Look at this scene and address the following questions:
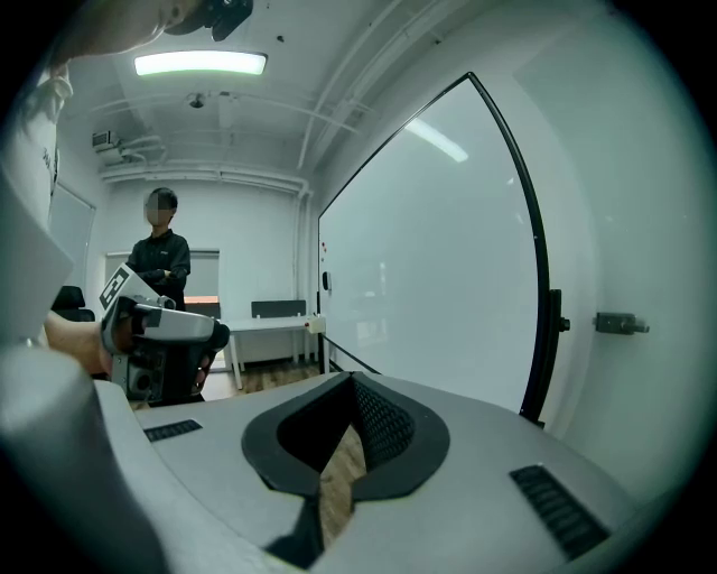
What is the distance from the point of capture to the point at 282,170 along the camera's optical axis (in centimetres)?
233.9

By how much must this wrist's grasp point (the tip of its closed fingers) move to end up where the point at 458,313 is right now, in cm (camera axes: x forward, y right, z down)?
(24.8, 24.4, 0.5)

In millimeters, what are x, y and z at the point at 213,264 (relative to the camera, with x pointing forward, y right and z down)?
(1950, -2005, -342)

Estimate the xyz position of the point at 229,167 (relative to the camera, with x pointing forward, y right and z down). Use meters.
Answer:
(1.685, -1.731, -1.645)

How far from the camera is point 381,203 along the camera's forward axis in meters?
0.58

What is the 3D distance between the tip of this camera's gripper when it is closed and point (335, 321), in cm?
89.1

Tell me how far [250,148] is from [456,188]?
3286mm

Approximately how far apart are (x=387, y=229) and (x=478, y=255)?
1.077 ft

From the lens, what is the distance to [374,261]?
637mm

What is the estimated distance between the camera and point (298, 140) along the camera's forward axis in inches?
89.76

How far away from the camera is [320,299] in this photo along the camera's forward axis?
119.3 cm

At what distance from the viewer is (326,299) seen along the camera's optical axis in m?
1.09

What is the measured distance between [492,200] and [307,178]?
3.10 metres

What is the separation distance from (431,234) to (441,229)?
0.03 metres

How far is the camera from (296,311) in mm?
2460

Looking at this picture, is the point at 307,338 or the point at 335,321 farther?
the point at 307,338

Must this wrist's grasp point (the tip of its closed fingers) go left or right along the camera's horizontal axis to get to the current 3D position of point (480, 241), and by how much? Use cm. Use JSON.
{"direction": "right", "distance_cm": 26.8}

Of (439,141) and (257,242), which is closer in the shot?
(439,141)

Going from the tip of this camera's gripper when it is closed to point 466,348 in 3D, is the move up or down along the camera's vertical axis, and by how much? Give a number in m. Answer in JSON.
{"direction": "down", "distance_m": 0.083}

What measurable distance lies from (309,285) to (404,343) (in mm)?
2345

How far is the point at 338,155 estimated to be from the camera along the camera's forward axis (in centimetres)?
220.1

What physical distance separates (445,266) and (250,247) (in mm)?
2627

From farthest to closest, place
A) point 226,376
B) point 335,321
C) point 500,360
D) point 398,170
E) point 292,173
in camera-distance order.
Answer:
point 292,173 > point 226,376 > point 335,321 > point 398,170 > point 500,360

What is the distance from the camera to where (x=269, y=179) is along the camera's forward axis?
7.014ft

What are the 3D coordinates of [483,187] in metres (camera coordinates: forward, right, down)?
(0.280, 0.272, -0.215)

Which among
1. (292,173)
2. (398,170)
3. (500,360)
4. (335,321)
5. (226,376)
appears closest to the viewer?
(500,360)
